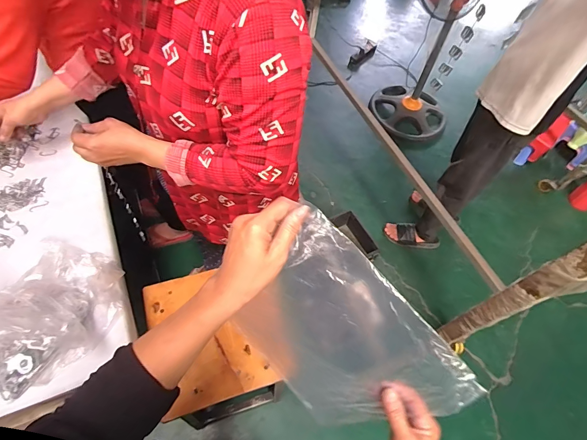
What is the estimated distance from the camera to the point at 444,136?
2.184 meters

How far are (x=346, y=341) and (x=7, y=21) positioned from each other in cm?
134.6

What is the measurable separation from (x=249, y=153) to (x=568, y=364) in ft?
5.969

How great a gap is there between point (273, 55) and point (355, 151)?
165.6 cm

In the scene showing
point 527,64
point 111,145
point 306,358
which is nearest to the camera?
point 111,145

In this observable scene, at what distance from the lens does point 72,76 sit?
69.2cm

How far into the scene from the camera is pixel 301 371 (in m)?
1.365

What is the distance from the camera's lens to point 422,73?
1985 millimetres

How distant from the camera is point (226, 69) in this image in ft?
1.436

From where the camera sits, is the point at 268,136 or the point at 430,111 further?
the point at 430,111

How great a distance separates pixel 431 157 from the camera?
2241 millimetres

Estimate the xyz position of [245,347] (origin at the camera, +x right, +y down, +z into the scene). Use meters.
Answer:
(-0.108, 0.285, 0.776)

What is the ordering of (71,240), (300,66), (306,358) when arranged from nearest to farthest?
(300,66)
(71,240)
(306,358)

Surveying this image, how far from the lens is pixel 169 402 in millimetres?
374

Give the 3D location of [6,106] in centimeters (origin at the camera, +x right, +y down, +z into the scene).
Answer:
(-55.3, -21.9, 66.5)

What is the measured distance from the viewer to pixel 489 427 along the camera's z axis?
124.7cm

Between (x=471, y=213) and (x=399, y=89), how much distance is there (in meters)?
0.977

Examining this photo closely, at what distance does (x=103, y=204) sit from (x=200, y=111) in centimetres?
38.2

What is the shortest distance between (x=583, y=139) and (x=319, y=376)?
1977 mm

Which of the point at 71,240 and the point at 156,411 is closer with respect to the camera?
the point at 156,411

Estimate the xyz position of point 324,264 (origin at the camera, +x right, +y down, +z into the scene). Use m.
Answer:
(0.127, 0.182, 1.409)

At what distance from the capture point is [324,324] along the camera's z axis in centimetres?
140.8

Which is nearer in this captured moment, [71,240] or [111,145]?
[111,145]
